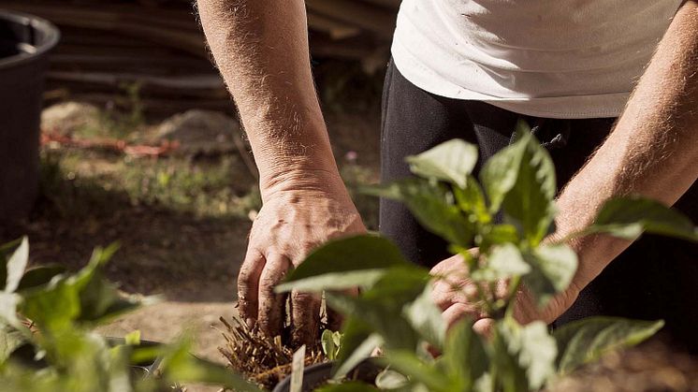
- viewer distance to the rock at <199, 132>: 4.6 metres
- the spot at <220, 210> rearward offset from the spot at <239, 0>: 2.3 metres
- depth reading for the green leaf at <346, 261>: 1.2 metres
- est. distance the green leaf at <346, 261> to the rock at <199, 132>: 3.4 metres
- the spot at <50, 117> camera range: 4.7 metres
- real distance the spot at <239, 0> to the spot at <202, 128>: 2.8 metres
